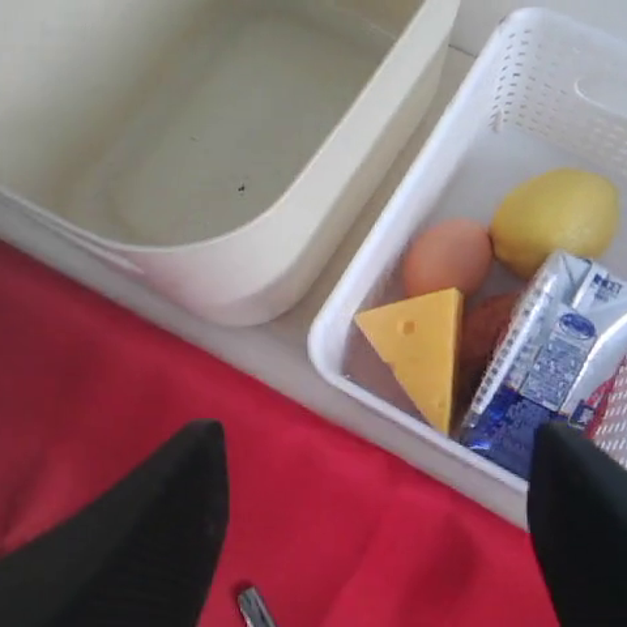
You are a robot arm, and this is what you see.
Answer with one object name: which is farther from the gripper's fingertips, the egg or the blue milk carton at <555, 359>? egg
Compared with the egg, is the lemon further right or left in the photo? right
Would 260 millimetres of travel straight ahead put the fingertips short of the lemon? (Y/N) N
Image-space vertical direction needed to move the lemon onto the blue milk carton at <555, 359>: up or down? down
